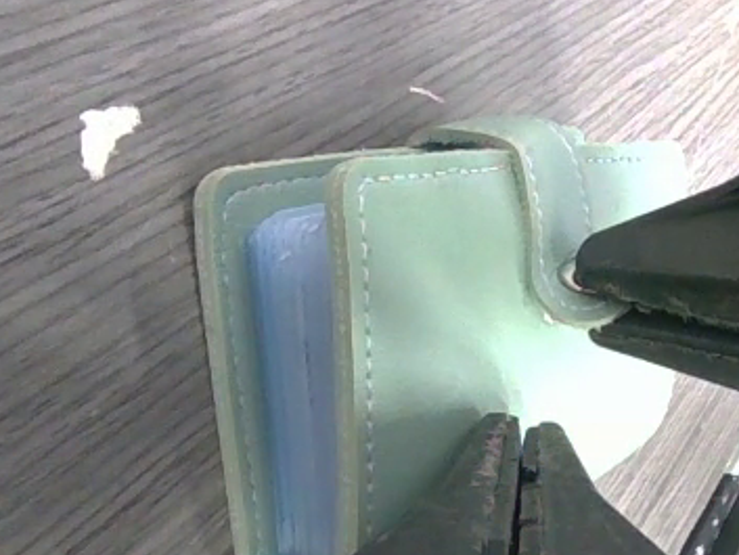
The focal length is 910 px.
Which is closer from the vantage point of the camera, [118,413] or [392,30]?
[118,413]

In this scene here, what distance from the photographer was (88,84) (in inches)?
4.67

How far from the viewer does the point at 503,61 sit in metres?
0.18

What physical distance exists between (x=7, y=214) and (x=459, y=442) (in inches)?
2.60

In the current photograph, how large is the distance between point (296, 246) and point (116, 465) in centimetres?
3.7

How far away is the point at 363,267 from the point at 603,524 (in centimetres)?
4.7

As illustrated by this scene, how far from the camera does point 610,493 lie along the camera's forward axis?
0.24 metres

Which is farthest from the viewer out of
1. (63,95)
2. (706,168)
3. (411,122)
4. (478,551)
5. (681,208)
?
(706,168)

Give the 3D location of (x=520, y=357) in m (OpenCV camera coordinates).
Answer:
(0.025, 0.013, 0.144)

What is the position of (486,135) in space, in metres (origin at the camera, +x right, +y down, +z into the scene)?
(0.020, -0.023, 0.148)

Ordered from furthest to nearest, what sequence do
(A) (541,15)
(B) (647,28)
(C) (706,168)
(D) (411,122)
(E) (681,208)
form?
1. (C) (706,168)
2. (B) (647,28)
3. (A) (541,15)
4. (D) (411,122)
5. (E) (681,208)

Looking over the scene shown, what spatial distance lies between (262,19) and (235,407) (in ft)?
0.18

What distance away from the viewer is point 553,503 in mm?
98

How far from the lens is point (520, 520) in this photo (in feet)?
0.32

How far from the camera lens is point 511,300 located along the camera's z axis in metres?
0.14

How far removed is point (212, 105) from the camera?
132 mm

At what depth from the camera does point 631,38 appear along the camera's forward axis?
8.88 inches

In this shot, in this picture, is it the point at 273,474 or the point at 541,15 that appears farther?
the point at 541,15

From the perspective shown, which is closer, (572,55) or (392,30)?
(392,30)

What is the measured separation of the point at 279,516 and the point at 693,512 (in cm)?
20.0

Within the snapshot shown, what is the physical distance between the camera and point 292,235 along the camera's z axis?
0.418ft

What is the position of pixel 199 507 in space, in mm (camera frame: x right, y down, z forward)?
(-24, 33, 135)

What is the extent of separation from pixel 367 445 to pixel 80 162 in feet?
0.16
